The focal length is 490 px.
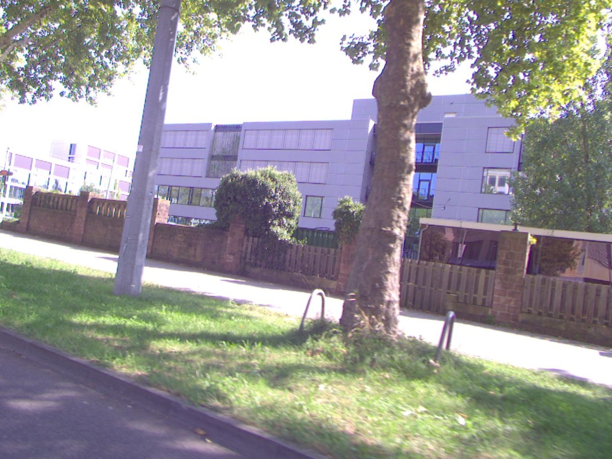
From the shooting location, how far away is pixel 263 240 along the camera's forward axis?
1758cm

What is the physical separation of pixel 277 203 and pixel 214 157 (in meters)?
47.7

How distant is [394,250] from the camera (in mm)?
6633

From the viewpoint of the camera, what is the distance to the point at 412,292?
15028mm

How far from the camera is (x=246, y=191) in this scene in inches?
702

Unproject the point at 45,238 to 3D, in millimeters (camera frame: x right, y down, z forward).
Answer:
(-13290, 440, 23736)

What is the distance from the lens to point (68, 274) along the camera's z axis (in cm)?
1040

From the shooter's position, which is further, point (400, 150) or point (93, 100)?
point (93, 100)

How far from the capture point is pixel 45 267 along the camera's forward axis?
37.5 feet

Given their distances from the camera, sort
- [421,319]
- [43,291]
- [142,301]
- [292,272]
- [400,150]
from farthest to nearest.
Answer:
[292,272], [421,319], [142,301], [43,291], [400,150]

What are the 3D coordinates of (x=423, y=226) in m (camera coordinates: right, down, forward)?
(3.83, -0.11, 16.32)

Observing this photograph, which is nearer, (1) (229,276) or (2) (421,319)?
(2) (421,319)

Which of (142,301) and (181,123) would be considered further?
(181,123)

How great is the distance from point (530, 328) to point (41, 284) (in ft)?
39.2

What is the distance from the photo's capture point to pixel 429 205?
5303 centimetres

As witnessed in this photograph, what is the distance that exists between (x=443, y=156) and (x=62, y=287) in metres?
45.3

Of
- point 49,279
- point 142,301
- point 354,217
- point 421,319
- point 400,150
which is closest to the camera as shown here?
point 400,150

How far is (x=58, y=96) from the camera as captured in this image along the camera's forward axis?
2070 cm

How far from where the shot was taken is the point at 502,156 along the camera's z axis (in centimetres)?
4704

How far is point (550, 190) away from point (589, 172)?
3.17 meters

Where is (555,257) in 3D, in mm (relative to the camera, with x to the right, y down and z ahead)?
(7084, 766, 14524)

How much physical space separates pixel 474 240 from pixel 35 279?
12.4 m

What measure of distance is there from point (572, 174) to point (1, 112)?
102 feet
